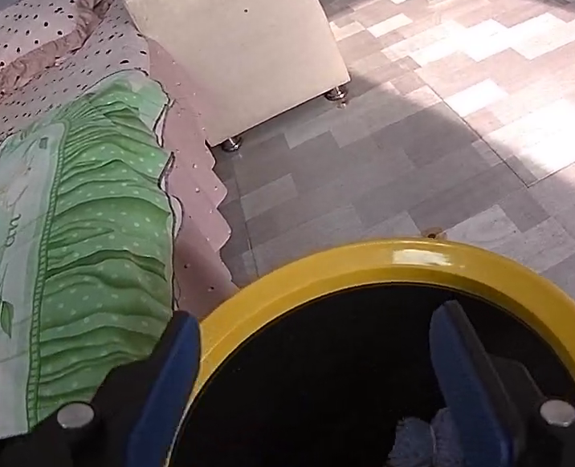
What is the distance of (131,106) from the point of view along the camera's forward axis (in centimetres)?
80.0

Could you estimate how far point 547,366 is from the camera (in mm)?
225

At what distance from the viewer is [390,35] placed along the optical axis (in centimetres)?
157.0

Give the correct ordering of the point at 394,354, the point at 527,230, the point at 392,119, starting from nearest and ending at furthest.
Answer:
the point at 394,354, the point at 527,230, the point at 392,119

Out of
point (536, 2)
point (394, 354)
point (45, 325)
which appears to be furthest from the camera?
point (536, 2)

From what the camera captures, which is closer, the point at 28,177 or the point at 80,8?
the point at 28,177

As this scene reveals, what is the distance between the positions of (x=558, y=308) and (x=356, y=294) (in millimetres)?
124

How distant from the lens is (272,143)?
1.406 m

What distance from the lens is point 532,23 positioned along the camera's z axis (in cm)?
130.0

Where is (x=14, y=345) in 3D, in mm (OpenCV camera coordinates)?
(-265, 112, 419)

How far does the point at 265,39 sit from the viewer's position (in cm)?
123.6

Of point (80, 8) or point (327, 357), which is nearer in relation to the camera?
point (327, 357)

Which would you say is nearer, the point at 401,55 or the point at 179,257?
the point at 179,257

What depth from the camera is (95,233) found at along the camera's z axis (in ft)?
1.643

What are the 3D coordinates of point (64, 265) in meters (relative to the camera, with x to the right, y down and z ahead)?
(-0.232, 0.036, 0.478)

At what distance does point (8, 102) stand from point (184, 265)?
1.217m

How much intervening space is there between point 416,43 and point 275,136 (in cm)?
55.8

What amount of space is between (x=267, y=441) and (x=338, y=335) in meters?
0.101

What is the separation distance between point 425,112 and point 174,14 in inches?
27.52

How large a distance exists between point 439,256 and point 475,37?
4.441ft

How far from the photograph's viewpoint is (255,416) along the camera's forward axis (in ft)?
1.076

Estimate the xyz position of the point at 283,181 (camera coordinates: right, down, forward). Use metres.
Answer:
(-0.012, -0.133, 1.272)

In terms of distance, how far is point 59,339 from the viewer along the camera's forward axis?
0.407 m
